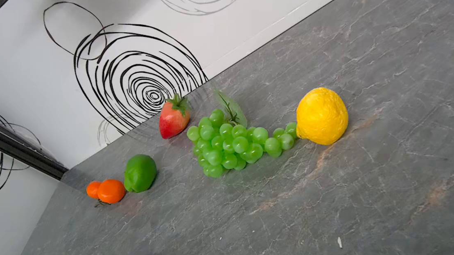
If this photo were rotated 180 degrees, which side of the lemon would the strawberry near (x=175, y=115) be on: right or left?
Right.
From the camera's view, to catch the lemon before it topples sideways into the strawberry near (x=175, y=115), put the support on its right or left side?
Left.
In a depth map from this camera where larger values mean farther, would the strawberry near (x=175, y=115) have a larger value than the lemon?
Yes.
If the two were slid sideways, each keeping its distance from the camera, until they overlapped in the picture, which of the strawberry near (x=175, y=115) or the lemon would be partly hidden?
The strawberry.
